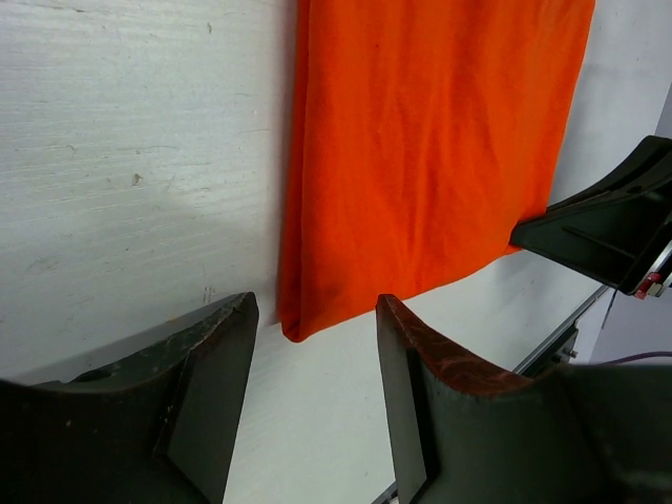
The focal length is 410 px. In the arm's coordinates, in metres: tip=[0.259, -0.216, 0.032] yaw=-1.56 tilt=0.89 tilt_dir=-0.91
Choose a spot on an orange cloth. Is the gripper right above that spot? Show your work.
Orange cloth: at (433, 102)
Where the gripper would land: (288, 289)
Gap right in the picture ≈ 0.075 m
Gap up in the picture ≈ 0.066 m
Picture right, in the arm's axes = (cos(yaw), sin(yaw)) = (cos(-1.56), sin(-1.56)) = (0.011, -1.000)
Picture up, in the arm's axes = (-sin(yaw), cos(yaw)) = (1.000, 0.011)
Move = gap right × picture right + gap up × picture up = 0.075 × (0.011, -1.000) + 0.066 × (1.000, 0.011) = (0.067, -0.074) m
New position = tip + move = (0.259, -0.216) + (0.067, -0.074) = (0.326, -0.290) m
Length of the move = √(0.067² + (-0.074)²) = 0.100 m
Lined up (within 0.02 m)? 0.100 ≥ 0.02, so no
